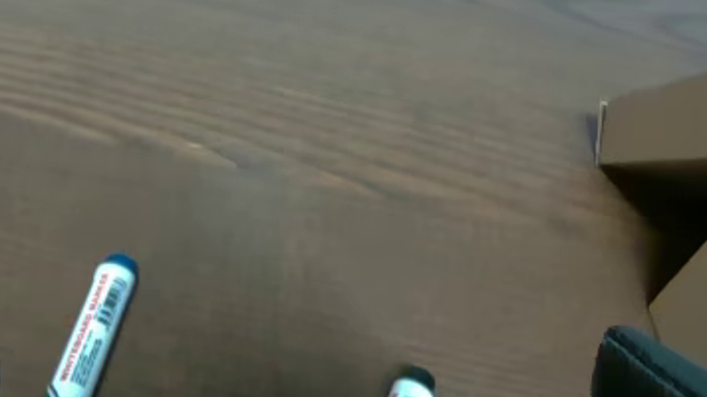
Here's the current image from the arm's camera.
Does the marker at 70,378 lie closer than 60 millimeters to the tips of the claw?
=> no
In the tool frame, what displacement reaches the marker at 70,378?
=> 74 millimeters to the left, 100 millimeters down, 89 millimeters forward
